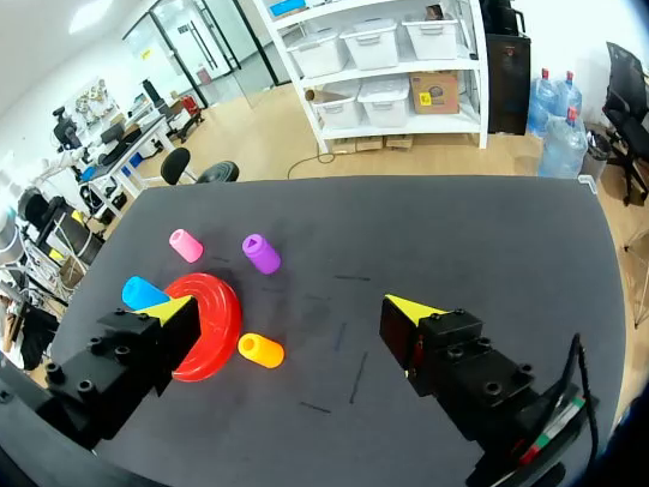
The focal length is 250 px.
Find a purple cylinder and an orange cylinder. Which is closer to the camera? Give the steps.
Purple cylinder: at (258, 250), depth ≈ 32.1 cm
Orange cylinder: at (260, 350), depth ≈ 23.0 cm
Compare the depths: 23.0 < 32.1
Closer to the camera: orange cylinder
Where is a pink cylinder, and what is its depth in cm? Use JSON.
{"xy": [184, 242], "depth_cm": 40.4}
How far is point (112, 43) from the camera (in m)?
2.674
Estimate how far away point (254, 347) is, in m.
0.229
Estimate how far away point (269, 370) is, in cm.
25.2
